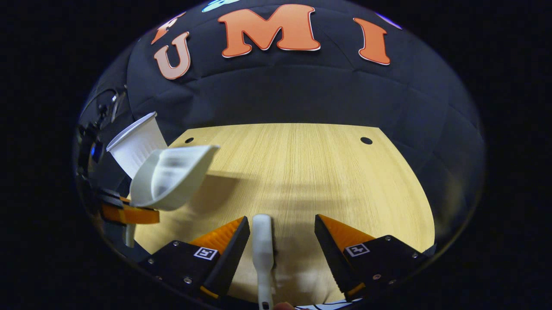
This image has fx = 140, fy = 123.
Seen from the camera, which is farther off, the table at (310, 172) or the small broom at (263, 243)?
The farther one is the table.
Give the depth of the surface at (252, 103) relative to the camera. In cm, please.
53.7 centimetres from the camera.
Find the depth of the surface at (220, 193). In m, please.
Roughly 0.307 metres from the viewpoint.
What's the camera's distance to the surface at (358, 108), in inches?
Roughly 19.3 inches from the viewpoint.
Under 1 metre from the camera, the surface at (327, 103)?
Yep.
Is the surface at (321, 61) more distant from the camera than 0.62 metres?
Nope.
